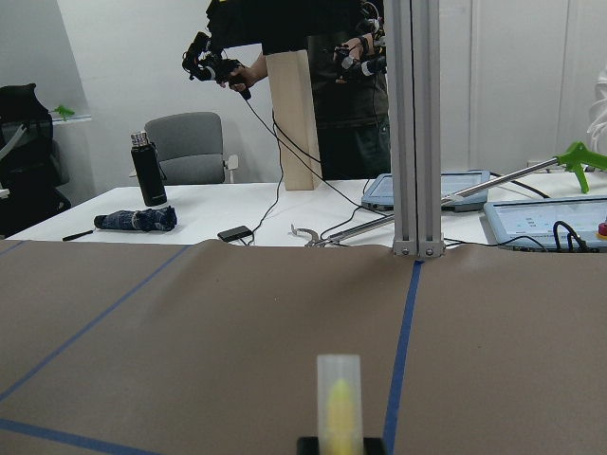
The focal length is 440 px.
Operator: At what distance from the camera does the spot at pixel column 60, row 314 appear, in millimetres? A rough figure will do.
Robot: 609mm
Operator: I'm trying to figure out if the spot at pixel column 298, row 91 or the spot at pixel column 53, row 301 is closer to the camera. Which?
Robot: the spot at pixel column 53, row 301
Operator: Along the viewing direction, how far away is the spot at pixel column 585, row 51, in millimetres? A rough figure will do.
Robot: 2051mm
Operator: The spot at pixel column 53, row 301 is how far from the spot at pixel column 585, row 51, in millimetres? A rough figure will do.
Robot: 2395mm
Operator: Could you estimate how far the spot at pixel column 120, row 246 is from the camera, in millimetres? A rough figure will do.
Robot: 815mm
